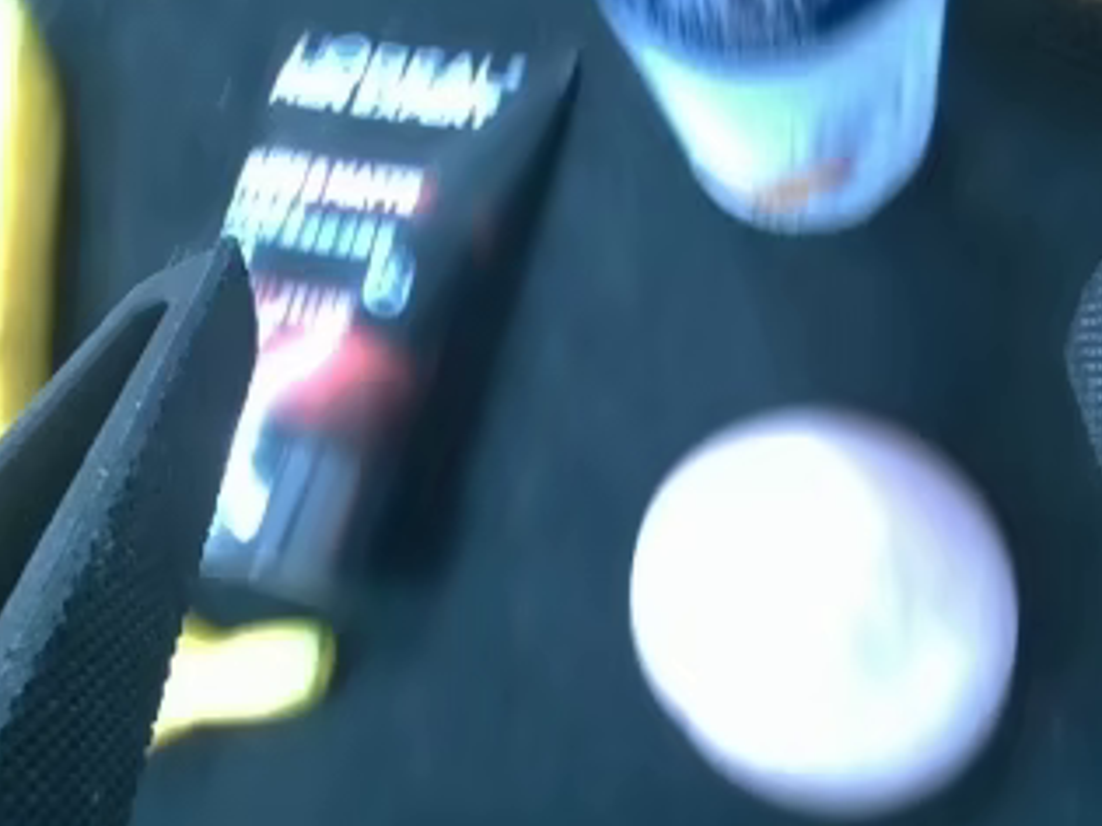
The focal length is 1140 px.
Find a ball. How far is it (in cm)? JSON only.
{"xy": [823, 610], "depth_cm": 18.8}
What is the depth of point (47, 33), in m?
0.293
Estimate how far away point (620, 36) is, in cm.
25.2
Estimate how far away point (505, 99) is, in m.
0.253
